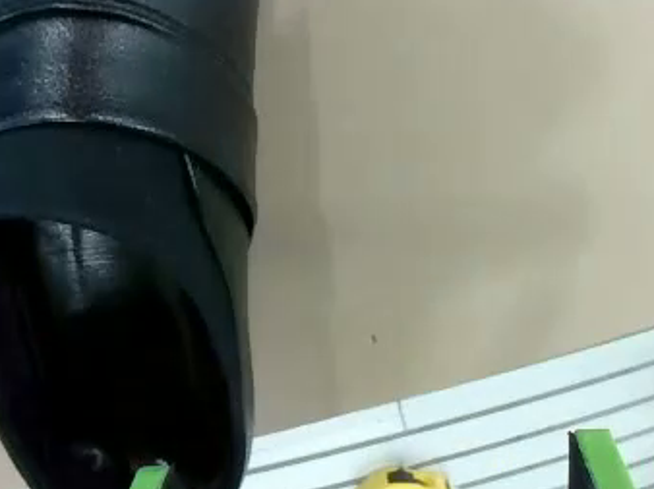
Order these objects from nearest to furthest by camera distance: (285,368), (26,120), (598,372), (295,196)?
(26,120)
(295,196)
(285,368)
(598,372)

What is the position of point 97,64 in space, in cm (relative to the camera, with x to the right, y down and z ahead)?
(-4.1, -3.2, 12.0)

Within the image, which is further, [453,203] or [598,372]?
[598,372]

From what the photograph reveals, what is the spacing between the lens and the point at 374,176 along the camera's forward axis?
0.722ft

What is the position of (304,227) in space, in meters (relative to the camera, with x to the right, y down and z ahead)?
(-0.007, -0.006, 0.225)

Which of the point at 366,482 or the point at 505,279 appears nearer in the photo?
the point at 505,279

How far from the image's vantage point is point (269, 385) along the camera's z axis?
0.25 meters

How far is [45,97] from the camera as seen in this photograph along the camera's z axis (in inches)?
4.61

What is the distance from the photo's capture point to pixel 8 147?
115 millimetres

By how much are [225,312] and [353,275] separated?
4.14 inches

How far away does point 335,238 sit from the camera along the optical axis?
8.95 inches

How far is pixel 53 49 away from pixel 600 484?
0.13 m

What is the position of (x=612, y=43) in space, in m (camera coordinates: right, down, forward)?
(0.090, -0.065, 0.206)

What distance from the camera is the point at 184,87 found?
12.8 cm

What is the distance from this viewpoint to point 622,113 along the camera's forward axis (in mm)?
216

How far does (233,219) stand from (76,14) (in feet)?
0.17

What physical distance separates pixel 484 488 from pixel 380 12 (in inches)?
14.59

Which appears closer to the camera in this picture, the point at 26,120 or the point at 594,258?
the point at 26,120

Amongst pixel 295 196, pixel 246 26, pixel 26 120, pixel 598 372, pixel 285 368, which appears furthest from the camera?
pixel 598 372

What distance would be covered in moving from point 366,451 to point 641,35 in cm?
32.1

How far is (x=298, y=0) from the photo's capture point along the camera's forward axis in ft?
0.64

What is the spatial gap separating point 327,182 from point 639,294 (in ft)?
0.41

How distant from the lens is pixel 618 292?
0.800ft
